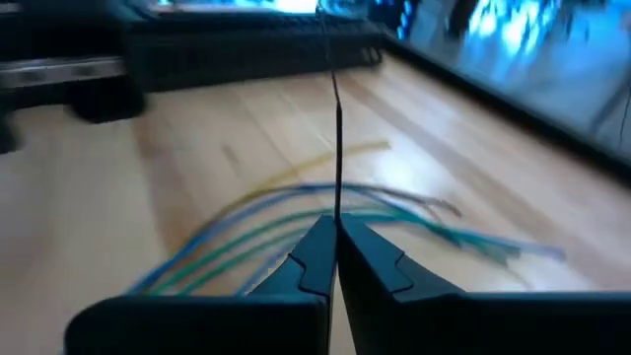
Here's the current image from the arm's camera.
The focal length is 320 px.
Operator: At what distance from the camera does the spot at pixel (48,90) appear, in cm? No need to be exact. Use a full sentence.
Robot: The depth of the spot at pixel (48,90) is 24 centimetres.
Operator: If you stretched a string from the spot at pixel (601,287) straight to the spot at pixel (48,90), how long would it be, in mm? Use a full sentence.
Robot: Between the spot at pixel (601,287) and the spot at pixel (48,90), the distance is 391 millimetres.
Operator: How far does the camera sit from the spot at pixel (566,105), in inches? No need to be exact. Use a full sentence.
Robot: The distance between the lens and the spot at pixel (566,105) is 85 inches.
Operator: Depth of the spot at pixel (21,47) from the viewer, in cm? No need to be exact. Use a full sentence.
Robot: Seen from the camera, the spot at pixel (21,47) lies at a depth of 13 centimetres.
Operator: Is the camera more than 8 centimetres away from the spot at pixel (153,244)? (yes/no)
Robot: Yes
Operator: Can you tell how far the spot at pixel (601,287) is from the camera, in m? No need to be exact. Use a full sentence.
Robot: The spot at pixel (601,287) sits 0.18 metres from the camera.
